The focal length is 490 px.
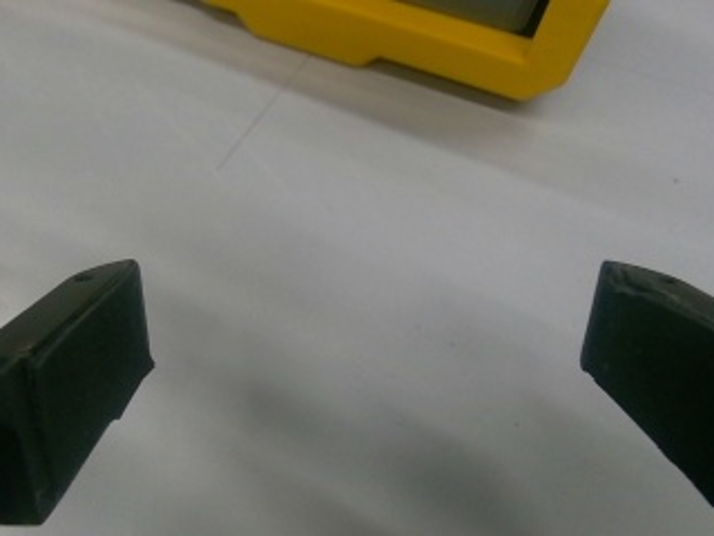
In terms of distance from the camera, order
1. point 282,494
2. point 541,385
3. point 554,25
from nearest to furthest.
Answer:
point 282,494
point 541,385
point 554,25

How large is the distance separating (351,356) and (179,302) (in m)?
0.051

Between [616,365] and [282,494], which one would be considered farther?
[282,494]

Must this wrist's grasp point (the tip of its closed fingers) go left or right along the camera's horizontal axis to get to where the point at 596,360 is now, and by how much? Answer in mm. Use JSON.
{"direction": "right", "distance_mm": 43}

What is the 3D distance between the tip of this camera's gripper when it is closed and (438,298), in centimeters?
4.1

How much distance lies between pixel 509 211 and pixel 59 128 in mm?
162

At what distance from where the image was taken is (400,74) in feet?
0.668

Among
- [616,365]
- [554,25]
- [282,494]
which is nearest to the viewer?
[616,365]

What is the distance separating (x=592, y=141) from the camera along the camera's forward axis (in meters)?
0.194

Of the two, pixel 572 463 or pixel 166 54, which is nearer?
pixel 572 463

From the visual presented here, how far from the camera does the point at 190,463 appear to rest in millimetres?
112

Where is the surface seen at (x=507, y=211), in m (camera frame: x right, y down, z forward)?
(0.051, -0.020, 0.169)

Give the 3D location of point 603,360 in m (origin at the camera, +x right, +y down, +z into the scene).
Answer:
(0.045, 0.017, 0.091)

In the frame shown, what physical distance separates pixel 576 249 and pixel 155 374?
13.5cm

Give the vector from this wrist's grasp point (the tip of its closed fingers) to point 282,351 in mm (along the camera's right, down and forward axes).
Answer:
(-22, 16, 18)

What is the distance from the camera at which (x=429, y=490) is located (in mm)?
116

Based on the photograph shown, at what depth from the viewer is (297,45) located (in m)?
0.202

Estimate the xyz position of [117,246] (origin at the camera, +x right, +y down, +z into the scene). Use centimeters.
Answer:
(-7.3, -0.6, 14.2)

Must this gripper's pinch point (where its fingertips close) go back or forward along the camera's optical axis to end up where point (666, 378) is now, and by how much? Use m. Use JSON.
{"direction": "back", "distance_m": 0.033}

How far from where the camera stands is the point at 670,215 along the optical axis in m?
0.177

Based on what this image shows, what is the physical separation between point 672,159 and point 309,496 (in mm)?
182

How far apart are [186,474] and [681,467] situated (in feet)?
0.319

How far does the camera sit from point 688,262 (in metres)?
0.166

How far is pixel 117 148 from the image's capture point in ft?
0.538

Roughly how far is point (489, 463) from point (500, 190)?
3.68 inches

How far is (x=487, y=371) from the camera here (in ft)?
0.445

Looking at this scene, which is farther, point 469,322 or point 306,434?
point 469,322
